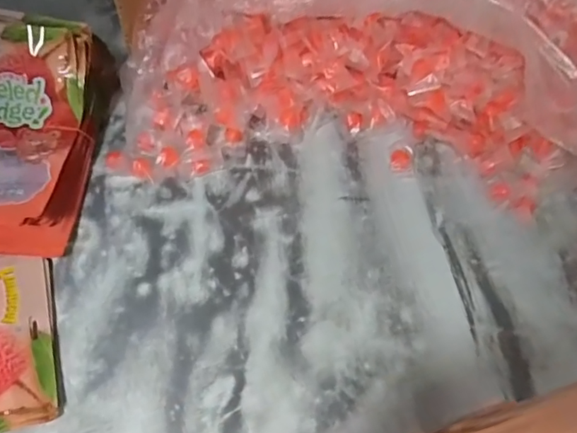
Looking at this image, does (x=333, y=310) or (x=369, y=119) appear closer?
(x=333, y=310)

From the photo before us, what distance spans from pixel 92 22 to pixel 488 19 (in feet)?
1.546

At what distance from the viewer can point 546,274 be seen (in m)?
0.519

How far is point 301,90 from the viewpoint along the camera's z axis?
0.562m

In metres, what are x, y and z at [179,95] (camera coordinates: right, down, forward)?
(-0.120, -0.132, 0.547)

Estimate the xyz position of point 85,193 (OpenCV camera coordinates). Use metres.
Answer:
(-0.213, -0.024, 0.513)

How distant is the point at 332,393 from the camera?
0.425 meters

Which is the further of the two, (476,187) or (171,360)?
(476,187)

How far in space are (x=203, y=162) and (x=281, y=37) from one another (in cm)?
15.7

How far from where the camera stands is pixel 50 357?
1.347 ft

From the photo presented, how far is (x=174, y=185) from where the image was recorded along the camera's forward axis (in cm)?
52.6

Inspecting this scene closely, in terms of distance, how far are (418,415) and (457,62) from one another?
358 millimetres

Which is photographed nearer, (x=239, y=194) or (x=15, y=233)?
(x=15, y=233)

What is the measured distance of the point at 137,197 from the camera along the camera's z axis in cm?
51.4

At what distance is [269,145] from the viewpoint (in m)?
0.570

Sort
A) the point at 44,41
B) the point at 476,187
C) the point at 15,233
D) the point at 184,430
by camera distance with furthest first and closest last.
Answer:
the point at 476,187 > the point at 44,41 > the point at 15,233 > the point at 184,430

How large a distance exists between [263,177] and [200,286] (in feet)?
0.474

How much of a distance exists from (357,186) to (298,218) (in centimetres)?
8.1

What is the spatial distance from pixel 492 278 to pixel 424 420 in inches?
6.58

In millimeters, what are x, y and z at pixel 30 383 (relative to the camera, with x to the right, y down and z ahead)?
(-215, 139, 393)

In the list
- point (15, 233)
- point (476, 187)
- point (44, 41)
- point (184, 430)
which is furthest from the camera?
point (476, 187)

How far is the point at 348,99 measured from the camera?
1.902ft

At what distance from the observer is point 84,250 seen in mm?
478
